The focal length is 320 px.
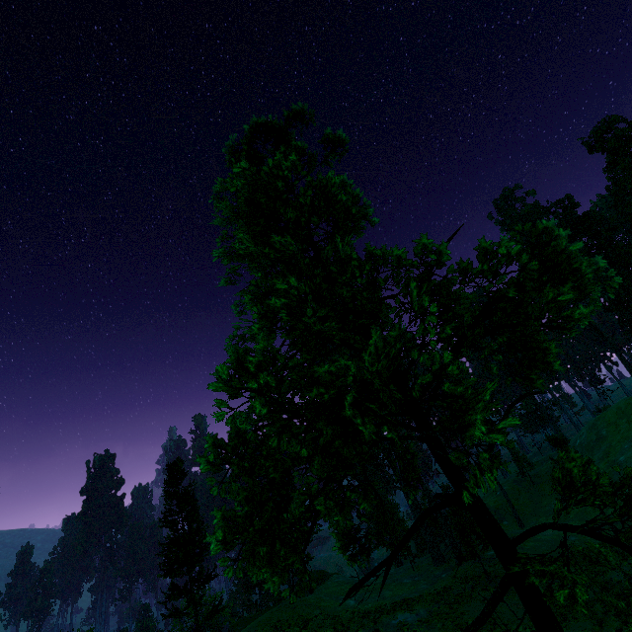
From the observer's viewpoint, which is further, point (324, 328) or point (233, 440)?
point (324, 328)

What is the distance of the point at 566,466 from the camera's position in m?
5.03

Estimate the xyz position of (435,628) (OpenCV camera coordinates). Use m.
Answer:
(8.96, 23.35, 23.61)

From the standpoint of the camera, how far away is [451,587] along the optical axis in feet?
91.9

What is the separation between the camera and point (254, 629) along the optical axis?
28.4m

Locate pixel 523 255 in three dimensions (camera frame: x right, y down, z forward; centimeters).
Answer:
(313, -91, 475)

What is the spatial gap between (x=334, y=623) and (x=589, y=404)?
8304cm

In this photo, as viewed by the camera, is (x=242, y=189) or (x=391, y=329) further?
(x=391, y=329)

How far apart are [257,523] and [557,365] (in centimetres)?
553

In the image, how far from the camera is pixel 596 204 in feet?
258

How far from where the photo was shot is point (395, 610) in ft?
89.8

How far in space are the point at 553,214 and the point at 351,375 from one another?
6768 centimetres

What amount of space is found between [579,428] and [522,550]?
5451 centimetres

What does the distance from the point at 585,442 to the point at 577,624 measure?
42.0 m

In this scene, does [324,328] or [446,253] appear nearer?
[446,253]

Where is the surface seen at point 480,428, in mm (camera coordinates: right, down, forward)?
(1302, 887, 2502)

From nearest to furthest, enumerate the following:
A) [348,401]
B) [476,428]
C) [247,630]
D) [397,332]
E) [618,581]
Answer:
[476,428] < [348,401] < [397,332] < [618,581] < [247,630]

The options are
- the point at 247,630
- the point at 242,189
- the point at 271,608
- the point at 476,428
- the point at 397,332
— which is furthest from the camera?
the point at 271,608

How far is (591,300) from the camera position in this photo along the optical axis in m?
6.14

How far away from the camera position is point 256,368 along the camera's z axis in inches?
143

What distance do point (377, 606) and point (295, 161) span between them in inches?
1475

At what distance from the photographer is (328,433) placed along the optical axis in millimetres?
4379

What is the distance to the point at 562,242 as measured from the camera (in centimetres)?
517
